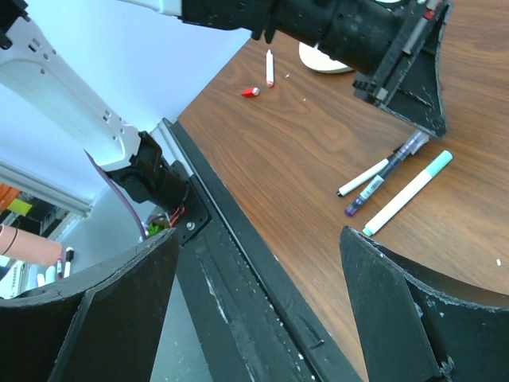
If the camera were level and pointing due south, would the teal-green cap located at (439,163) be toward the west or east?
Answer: West.
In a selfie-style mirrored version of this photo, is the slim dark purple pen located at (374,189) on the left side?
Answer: Yes.
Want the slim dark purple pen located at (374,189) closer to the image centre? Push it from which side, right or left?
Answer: Right.
